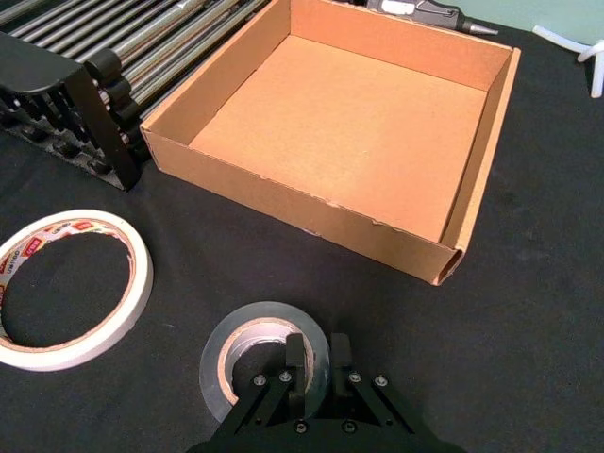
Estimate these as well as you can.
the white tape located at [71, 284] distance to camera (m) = 0.21
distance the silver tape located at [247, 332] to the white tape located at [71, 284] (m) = 0.11
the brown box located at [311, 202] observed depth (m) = 0.20
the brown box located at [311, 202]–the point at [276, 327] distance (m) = 0.07
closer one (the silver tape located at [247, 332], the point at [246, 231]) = silver tape located at [247, 332]
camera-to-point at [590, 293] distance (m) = 0.21
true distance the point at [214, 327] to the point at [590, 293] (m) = 0.21
